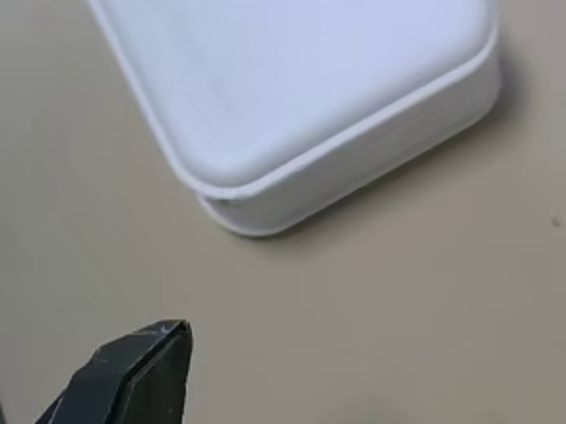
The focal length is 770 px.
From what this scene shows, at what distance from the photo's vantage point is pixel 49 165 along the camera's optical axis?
227 mm

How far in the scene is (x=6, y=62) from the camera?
25.0 cm

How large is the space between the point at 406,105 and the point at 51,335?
10.8cm

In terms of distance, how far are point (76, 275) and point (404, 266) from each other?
0.286 feet

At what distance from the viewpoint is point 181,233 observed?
20.6 cm

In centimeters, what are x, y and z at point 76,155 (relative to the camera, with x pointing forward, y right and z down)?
(22.6, -5.8, -1.5)

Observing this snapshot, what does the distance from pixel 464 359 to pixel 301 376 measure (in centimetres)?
3.8

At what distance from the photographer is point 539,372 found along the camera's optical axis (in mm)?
164

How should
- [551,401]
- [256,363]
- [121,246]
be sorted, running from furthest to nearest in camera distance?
[121,246]
[256,363]
[551,401]

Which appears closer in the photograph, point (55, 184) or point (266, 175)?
point (266, 175)

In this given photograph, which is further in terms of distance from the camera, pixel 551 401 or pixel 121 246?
pixel 121 246

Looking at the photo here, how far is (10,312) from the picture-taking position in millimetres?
208

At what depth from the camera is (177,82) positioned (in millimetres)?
203

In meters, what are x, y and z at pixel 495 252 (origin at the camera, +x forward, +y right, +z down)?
(0.181, 0.051, 0.010)

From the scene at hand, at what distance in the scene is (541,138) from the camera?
193mm

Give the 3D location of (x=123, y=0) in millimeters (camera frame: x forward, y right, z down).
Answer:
(220, -43, -57)

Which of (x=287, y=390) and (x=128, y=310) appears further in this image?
(x=128, y=310)

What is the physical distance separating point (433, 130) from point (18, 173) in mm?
119

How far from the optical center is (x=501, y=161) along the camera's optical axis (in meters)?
0.193

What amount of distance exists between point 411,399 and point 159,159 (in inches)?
3.86

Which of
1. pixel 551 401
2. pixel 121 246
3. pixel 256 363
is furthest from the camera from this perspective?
pixel 121 246

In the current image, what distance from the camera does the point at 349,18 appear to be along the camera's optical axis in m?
0.200

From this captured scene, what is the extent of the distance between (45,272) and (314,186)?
7.7 cm
